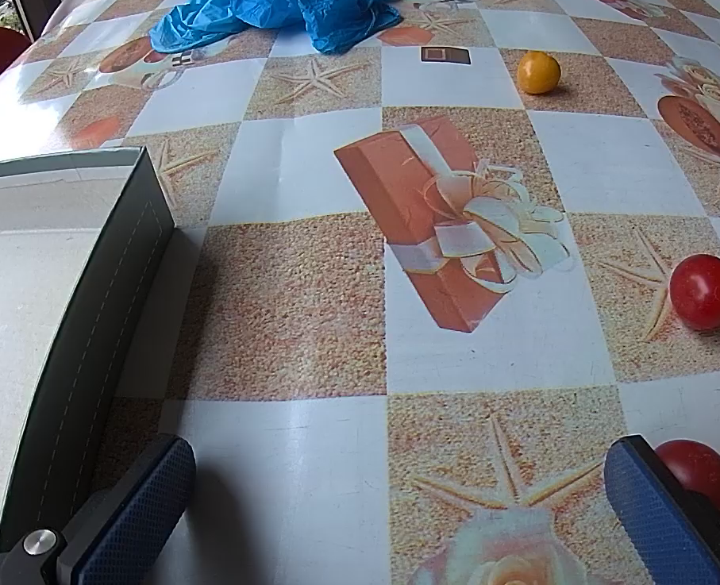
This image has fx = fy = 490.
Is it the case that pixel (267, 398) lies farther from the camera than pixel (345, 564)? (yes/no) yes
How distant is pixel (207, 229) from pixel (267, 398) in cm? Leave out the unit. 7.0
Distance to pixel (207, 229) exceeds distance to pixel (13, 538) by how much in cm? Leave out the unit. 9.0
what is distance between pixel (345, 564) and pixel (13, 538)
[cm] Leave out the unit. 7.6
I'd like the distance from the camera to pixel (535, 431). [cm] Leave out the unit. 11.4
Depth of pixel (96, 355) from the viewer in cm? Leave out the unit. 11.9
